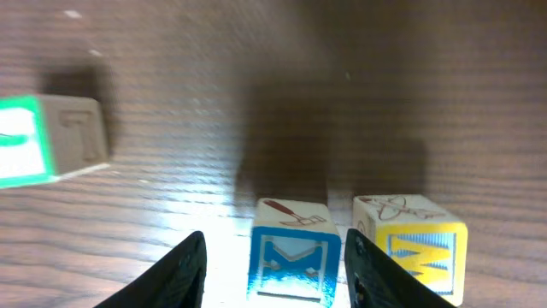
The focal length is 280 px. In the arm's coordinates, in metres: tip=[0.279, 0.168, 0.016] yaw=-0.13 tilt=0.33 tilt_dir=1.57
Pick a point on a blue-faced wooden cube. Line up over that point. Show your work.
Blue-faced wooden cube: pixel (295, 240)
Going straight down, the gripper lands at: (270, 254)
Error right in the picture ≈ 0.008 m
Error up in the picture ≈ 0.006 m
Picture right, in the arm's axes = (cos(yaw), sin(yaw)) = (cos(-0.13), sin(-0.13)) = (0.992, -0.130)
Picture up, in the arm's axes = (-sin(yaw), cos(yaw)) = (0.130, 0.992)
Move = error right · picture right + error up · picture up = 0.008 · (0.992, -0.130) + 0.006 · (0.130, 0.992) = (0.009, 0.005) m
Target = tip + move = (0.279, 0.168) + (0.009, 0.005) = (0.288, 0.173) m
Length of the move = √(0.009² + 0.005²) = 0.010 m
Lined up before moving (within 0.02 m)? 0.010 < 0.02, so yes
